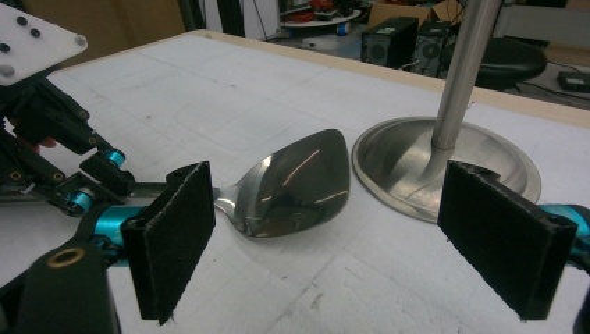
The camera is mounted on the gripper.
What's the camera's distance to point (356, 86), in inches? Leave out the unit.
15.4
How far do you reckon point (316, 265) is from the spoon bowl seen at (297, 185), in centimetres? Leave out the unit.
5.1
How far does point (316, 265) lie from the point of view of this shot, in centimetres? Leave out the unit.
19.0
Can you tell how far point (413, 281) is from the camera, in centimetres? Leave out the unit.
17.6
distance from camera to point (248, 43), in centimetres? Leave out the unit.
58.6
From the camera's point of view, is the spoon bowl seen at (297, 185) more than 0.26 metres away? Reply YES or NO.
NO
